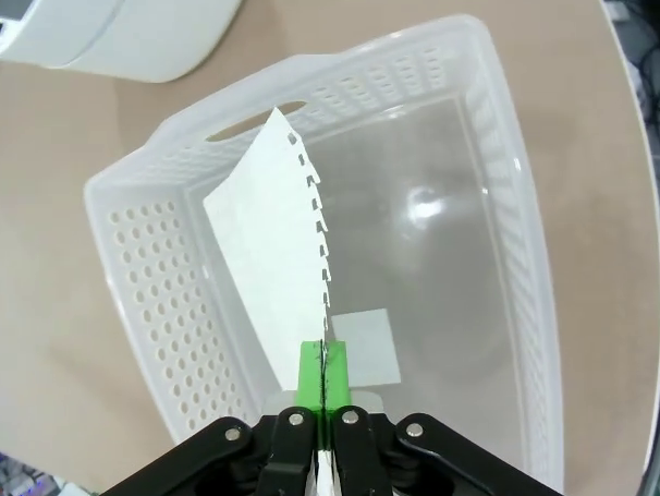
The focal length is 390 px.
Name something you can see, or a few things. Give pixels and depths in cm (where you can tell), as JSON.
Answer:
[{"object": "white perforated basket", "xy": [147, 315], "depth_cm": 21.2}, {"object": "paper", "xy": [273, 250]}, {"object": "small white label", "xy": [366, 350], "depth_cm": 23.6}]

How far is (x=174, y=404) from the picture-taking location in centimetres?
21.4

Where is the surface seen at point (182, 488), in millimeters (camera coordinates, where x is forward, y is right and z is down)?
(74, -34, 54)

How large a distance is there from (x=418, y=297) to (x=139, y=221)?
0.17 m

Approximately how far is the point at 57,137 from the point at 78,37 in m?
0.20

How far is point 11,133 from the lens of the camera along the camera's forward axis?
0.32 m

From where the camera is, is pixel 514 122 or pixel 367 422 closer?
pixel 367 422

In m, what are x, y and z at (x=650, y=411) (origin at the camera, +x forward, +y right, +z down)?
(0.186, 0.217, 0.108)

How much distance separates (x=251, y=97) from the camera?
0.15m

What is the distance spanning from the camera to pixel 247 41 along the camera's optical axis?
224 mm

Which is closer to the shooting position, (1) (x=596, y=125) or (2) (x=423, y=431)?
(2) (x=423, y=431)

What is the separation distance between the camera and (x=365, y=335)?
234 mm

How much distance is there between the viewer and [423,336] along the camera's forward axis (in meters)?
0.22

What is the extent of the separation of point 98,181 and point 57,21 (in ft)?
0.30

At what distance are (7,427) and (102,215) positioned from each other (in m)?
0.63

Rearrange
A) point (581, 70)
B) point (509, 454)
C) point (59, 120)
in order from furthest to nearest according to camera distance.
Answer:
1. point (59, 120)
2. point (509, 454)
3. point (581, 70)

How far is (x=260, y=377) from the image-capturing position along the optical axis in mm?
265

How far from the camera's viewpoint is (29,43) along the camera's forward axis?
12.6 cm
